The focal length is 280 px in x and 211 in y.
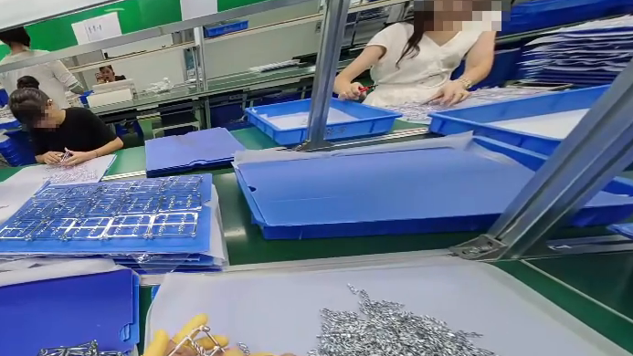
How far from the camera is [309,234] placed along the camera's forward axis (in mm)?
635

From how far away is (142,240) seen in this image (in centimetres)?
43.0

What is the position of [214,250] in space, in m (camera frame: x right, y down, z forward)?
(-0.136, 0.152, 0.463)

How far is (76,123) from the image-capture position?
107.6 cm

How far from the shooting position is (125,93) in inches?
107.31

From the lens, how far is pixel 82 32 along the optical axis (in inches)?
79.50

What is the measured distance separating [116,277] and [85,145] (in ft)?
3.490

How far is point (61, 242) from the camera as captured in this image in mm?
387

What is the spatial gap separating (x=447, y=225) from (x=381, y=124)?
67.1 cm

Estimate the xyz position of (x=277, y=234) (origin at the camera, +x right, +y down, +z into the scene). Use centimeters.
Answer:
(-5.7, 14.6, 62.4)

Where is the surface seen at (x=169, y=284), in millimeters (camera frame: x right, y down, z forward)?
(-189, 214, 393)

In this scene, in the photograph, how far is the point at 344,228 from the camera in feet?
2.143

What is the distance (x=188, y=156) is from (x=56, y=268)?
2.462 feet

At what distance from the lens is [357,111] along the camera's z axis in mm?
1447

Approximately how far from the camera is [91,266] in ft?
1.341
